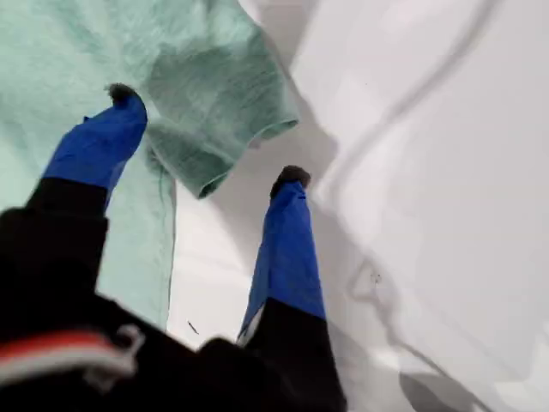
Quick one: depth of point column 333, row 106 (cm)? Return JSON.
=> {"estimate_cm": 18.3}
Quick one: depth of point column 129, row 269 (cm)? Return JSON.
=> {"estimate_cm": 27.8}
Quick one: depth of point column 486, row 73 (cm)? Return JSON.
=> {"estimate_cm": 15.9}
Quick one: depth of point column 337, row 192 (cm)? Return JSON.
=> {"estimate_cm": 20.1}
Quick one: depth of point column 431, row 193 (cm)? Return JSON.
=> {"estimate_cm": 18.6}
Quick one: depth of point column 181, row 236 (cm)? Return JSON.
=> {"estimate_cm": 24.7}
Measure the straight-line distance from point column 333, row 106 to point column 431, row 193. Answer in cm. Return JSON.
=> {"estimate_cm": 5.8}
